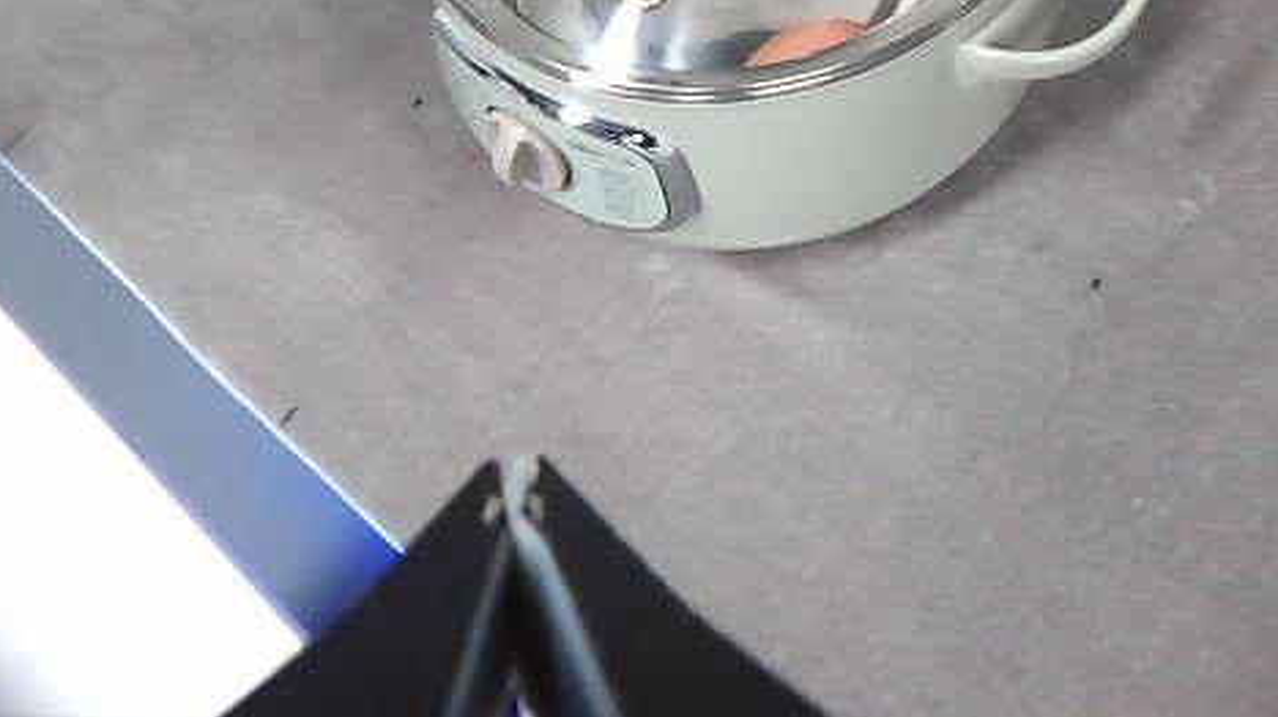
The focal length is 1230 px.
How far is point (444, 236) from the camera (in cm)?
54.9
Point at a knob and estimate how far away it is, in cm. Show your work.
Location: (524, 154)
Edge pixels: (487, 134), (565, 186)
Apparent span = √((565 − 487)² + (186 − 134)²) = 94 px
Real span ≈ 3.5 cm
Distance from the camera = focal length × real span / apparent span = 1230 × 3.5 / 94 = 45.8 cm
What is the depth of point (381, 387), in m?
0.526
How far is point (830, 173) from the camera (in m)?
0.436
